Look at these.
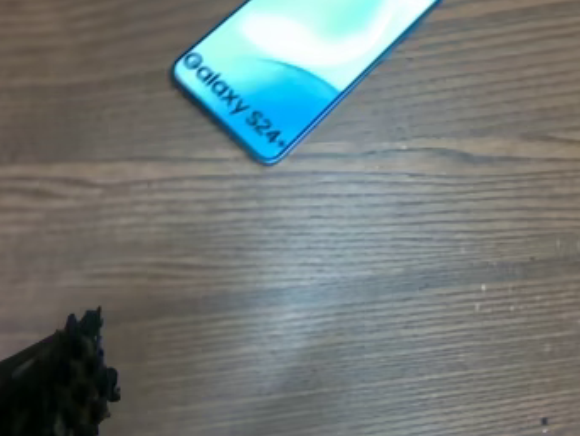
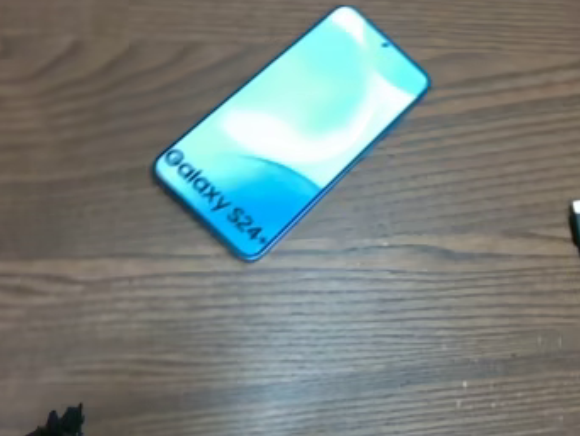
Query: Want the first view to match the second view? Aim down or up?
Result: up
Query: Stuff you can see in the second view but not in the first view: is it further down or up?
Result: up
